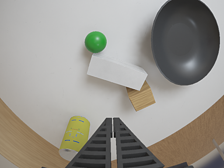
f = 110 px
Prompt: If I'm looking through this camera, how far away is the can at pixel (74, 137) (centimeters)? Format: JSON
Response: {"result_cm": 23.8}

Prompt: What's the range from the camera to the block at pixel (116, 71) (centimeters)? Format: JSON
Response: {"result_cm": 21.0}

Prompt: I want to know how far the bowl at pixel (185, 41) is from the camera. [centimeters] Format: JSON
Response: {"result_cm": 21.7}

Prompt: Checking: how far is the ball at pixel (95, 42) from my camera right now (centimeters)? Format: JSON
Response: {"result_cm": 18.4}

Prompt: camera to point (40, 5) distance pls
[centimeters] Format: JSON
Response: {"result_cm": 17.6}

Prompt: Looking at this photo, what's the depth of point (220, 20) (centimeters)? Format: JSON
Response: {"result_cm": 18.3}

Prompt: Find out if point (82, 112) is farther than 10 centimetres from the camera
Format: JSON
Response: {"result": true}

